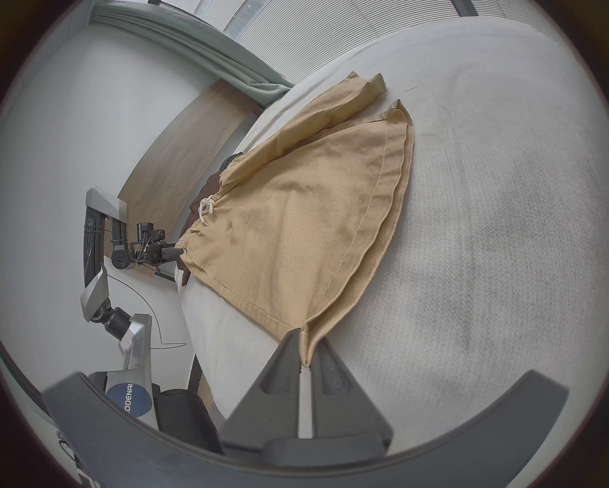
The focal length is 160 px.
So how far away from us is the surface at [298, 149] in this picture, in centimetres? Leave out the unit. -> 23
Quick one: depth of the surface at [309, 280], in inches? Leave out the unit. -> 5
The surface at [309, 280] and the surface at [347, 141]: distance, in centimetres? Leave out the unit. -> 15
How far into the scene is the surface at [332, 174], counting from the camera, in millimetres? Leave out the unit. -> 155
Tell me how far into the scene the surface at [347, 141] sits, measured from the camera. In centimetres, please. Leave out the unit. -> 16
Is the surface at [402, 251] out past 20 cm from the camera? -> No.
